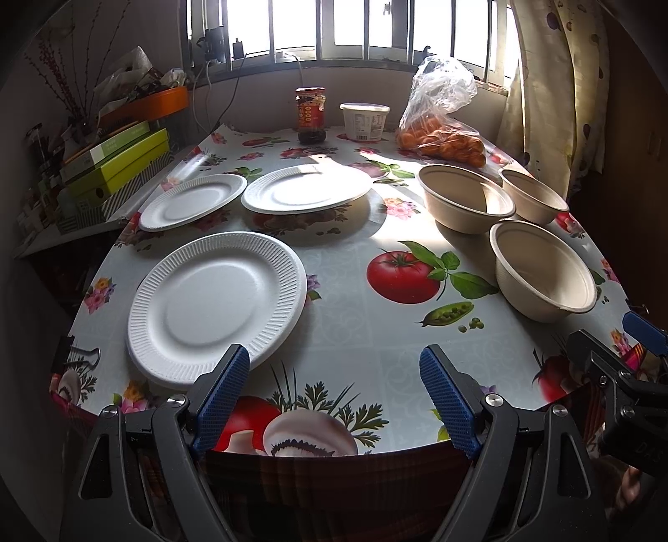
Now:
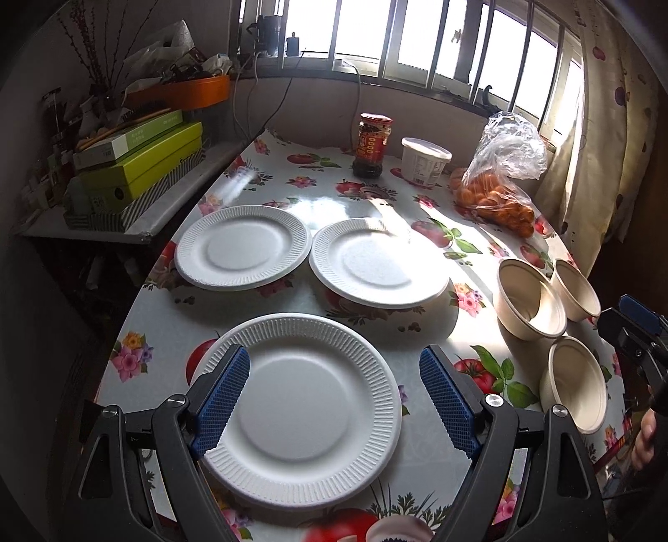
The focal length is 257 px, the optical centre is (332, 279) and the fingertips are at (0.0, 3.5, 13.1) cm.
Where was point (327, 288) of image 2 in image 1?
[253, 212]
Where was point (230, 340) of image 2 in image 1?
[168, 260]
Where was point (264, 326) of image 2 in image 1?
[196, 245]
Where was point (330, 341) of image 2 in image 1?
[247, 247]
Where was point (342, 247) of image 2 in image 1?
[274, 187]
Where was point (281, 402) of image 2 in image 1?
[200, 299]
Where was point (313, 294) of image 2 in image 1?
[243, 222]
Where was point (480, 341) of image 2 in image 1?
[412, 237]
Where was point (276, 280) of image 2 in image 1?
[210, 214]
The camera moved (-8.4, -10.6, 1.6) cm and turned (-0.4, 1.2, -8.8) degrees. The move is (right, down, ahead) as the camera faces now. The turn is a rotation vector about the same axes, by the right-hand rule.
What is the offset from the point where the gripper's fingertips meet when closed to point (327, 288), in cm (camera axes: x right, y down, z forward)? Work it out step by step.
In image 1: (253, 212)
Lens distortion: small
Corrected for the turn = (253, 212) rotated by (0.4, -1.2, 8.8) degrees = (258, 198)
Shift in y = 198 − 288 = -90 px
Pixels from centre = 198 − 279 = -81 px
Depth = (focal length × move down − pixels from centre × move ahead) / shift = (257 × (-10.6) − (-81) × 1.6) / (-90) = (-2724.2 − (-129.6)) / (-90) = -2594.6 / (-90) = 28.8 cm
Right of the camera = (x − centre x) × depth / focal length = (327 − 332) × 28.8 / 257 = -0.6 cm
Down from the camera = (y − centre y) × depth / focal length = (288 − 279) × 28.8 / 257 = 1.0 cm
Offset = (right, down, depth) − fingertips = (-0.6, 1.0, 28.8) − (0.0, 3.5, 13.1) = (-0.6, -2.5, 15.7) cm
Between the fingers? no
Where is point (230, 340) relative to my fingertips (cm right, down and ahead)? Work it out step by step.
In image 1: (168, 260)
Lens distortion: too large to triangulate
Estimated depth ≈ 21.6 cm
Right of the camera ≈ -9.2 cm
Down from the camera ≈ 5.6 cm
Offset = (right, down, depth) − fingertips = (-9.2, 5.6, 21.6) − (0.0, 3.5, 13.1) = (-9.2, 2.1, 8.5) cm
Between the fingers? no
